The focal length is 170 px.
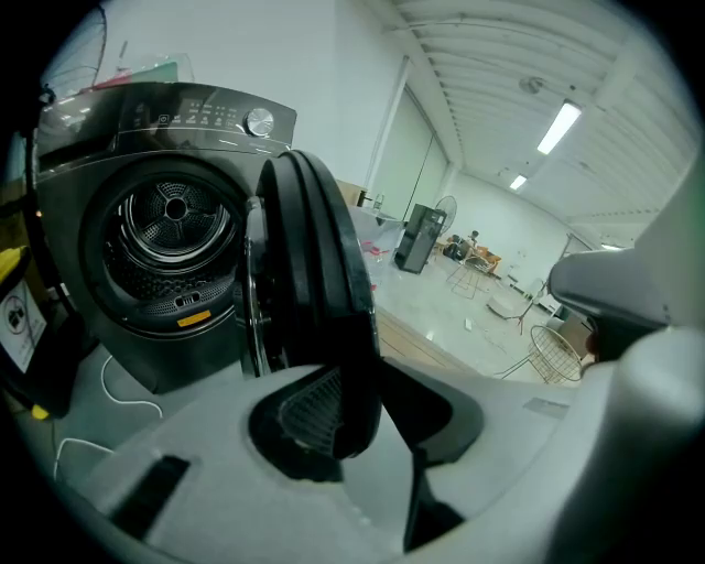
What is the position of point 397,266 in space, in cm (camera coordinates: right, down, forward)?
(66.5, -22.7, 271.4)

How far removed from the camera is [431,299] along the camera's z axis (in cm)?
205.4

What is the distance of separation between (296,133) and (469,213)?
5.367 m

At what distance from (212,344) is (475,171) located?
6.451 m

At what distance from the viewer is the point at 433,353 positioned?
1.121 metres

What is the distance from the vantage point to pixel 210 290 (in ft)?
1.316

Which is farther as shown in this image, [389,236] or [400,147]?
[400,147]

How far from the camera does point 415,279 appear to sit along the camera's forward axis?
2.475m

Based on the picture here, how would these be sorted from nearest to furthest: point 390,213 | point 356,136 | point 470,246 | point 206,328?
point 206,328, point 356,136, point 390,213, point 470,246

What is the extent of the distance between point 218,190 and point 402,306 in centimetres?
172.7

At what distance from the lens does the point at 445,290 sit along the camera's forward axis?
243.5 centimetres

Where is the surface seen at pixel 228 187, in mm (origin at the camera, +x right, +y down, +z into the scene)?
(-282, -202, 285)

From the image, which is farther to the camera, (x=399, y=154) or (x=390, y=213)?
(x=390, y=213)

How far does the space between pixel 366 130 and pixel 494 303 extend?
9.825ft

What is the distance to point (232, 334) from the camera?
1.506ft

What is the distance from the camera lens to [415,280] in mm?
2430

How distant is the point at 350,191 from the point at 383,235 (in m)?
0.592

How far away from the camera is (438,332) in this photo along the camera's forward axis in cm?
149.1

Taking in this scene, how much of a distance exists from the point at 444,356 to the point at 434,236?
6.045ft

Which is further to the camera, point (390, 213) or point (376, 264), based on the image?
point (390, 213)

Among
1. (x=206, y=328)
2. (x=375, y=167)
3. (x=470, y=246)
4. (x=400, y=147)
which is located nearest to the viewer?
(x=206, y=328)

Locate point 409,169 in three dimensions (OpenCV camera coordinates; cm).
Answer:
(88.5, -188.4, 245.9)

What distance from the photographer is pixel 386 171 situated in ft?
6.698
